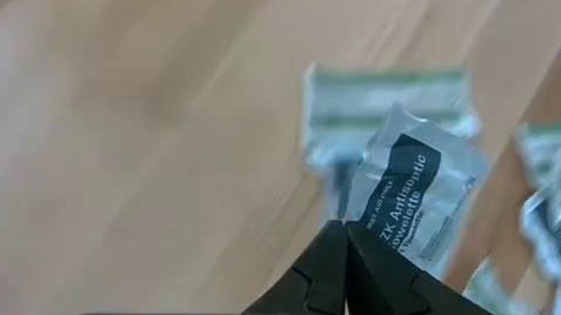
The range from the camera to pixel <551, 152> is 18.6 cm.
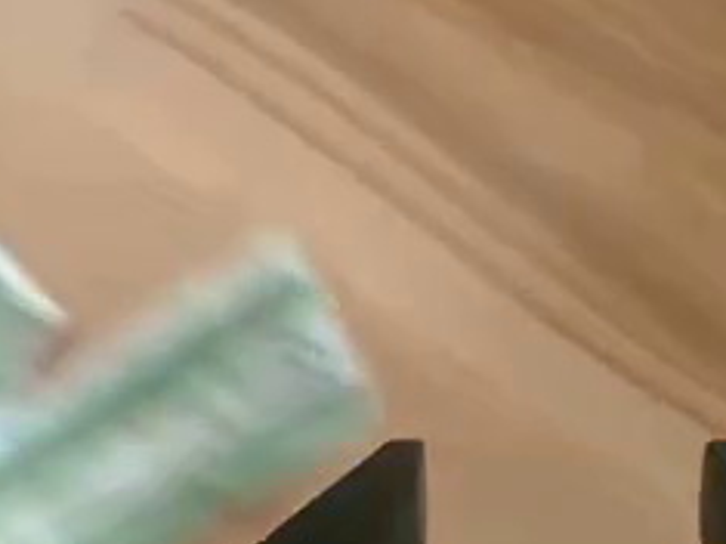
The range from the camera to pixel <523, 143> is 15.2 cm.
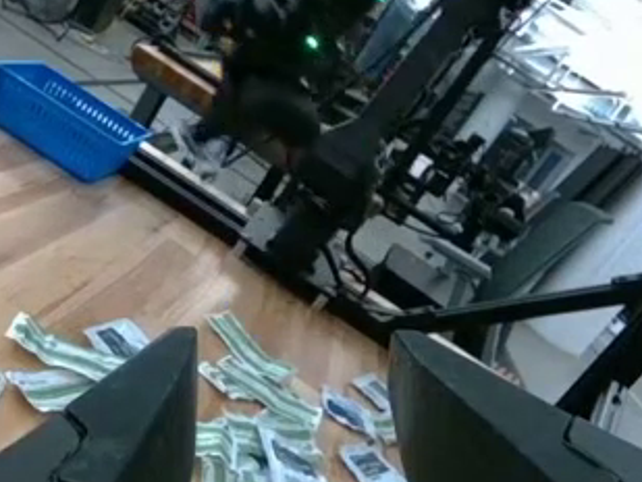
The range from the camera to pixel <348, 310> is 76.5 cm.
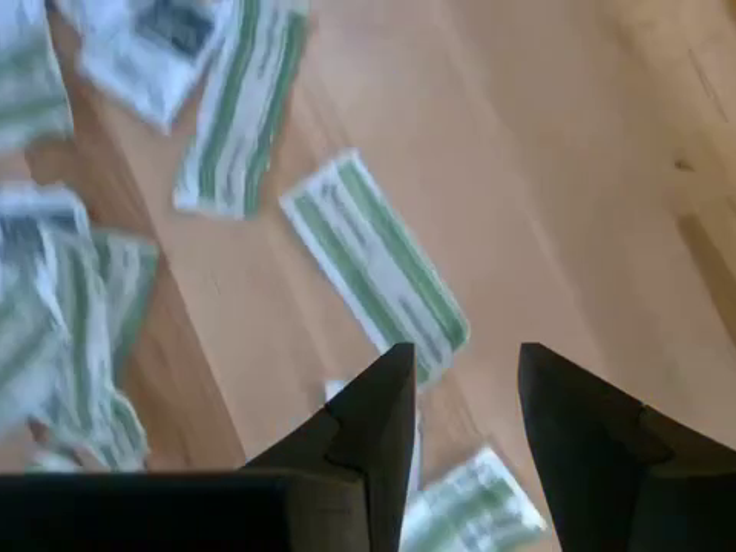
The range from the camera to pixel <138, 95> is 21.2 cm.
